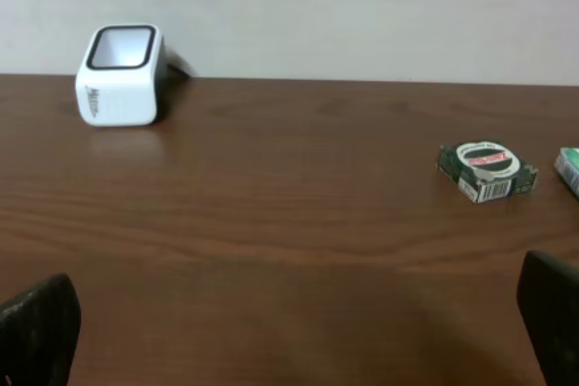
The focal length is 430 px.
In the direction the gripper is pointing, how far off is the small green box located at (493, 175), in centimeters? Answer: Along the gripper's pointing direction, the small green box located at (493, 175) lies ahead of the fingertips by 26.0 cm.
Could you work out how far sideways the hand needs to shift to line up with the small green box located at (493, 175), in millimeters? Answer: The sideways correction needed to align the end effector with the small green box located at (493, 175) is 179 mm to the right.
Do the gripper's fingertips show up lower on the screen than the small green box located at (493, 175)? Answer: Yes.
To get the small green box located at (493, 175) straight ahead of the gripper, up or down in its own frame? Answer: To aim directly at the small green box located at (493, 175), the end effector must shift, in its own frame, down.
